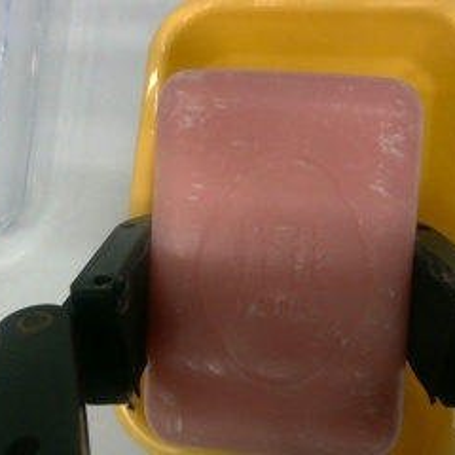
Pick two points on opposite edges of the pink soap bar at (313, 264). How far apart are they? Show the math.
Physical size ≈ 4.5 cm
Edge pixels: (153, 257), (410, 269)
Size in pixels = sqrt((410 - 153)^2 + (269 - 257)^2) = 257 px
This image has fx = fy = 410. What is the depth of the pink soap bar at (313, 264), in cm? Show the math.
Distance = focal length * physical size / size in pixels = 410 * 4.5 / 257 = 7.2 cm
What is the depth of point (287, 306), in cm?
7.0
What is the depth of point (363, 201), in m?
0.068
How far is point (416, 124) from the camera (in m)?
0.068
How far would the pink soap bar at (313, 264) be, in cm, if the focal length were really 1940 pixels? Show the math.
Distance = focal length * physical size / size in pixels = 1940 * 4.5 / 257 = 34.0 cm
